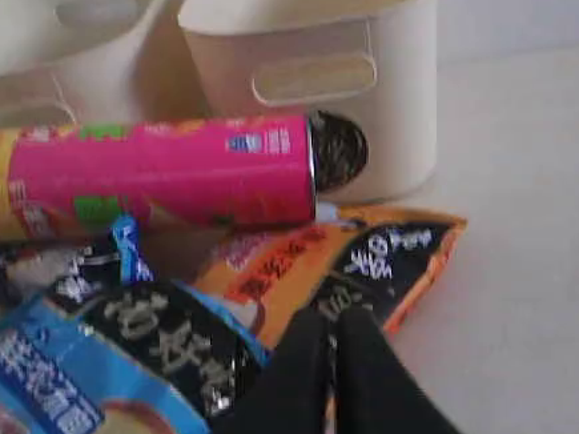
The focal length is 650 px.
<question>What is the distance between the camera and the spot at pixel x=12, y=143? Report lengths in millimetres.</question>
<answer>The camera is 395 mm from the spot at pixel x=12, y=143.</answer>
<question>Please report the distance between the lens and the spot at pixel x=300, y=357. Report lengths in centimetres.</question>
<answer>Its depth is about 9.7 cm.</answer>
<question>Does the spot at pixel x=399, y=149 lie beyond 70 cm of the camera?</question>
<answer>No.</answer>
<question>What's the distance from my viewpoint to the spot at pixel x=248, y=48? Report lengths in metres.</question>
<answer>That's 0.405 m.</answer>
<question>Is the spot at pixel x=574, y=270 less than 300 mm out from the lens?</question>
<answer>No.</answer>
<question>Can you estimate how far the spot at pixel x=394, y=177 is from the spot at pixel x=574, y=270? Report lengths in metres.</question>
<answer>Estimated: 0.138 m.</answer>
